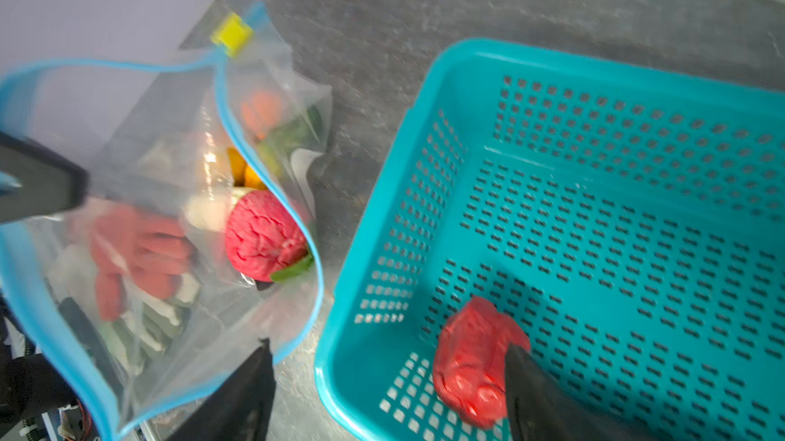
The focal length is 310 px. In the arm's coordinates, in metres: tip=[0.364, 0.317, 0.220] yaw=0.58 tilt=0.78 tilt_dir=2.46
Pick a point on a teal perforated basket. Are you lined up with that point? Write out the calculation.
Teal perforated basket: pixel (595, 193)
Spot straight below the gripper: (448, 307)
Error right in the image: about 0.135 m
Error up in the image: about 0.092 m
Image right, in the arm's axes = (cos(yaw), sin(yaw)) = (cos(0.58), sin(0.58)) = (0.836, 0.548)
Image up, in the arm's axes = (-sin(yaw), cos(yaw)) = (-0.548, 0.836)
Move = error right * image right + error up * image up = 0.135 * (0.836, 0.548) + 0.092 * (-0.548, 0.836) = (0.062, 0.151) m
Goal = tip + move = (0.364, 0.317) + (0.062, 0.151) = (0.426, 0.468) m
Length of the move = sqrt(0.062^2 + 0.151^2) = 0.163 m
Lined up (within 0.02 m)? 0.163 >= 0.02, so no
